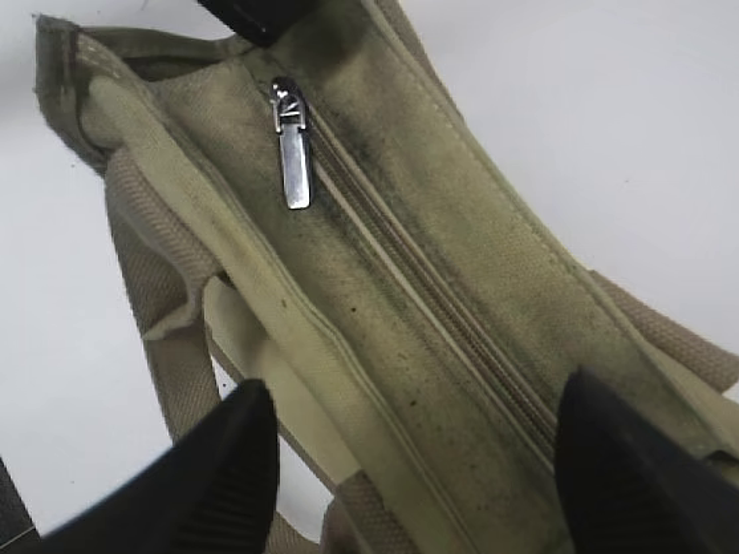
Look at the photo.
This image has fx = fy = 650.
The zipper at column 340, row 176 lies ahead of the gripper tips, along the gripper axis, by 0.069 m.
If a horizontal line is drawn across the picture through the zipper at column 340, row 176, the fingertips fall below it.
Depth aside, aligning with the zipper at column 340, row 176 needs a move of 0.020 m left and 0.031 m up.
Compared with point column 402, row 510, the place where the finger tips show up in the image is higher.
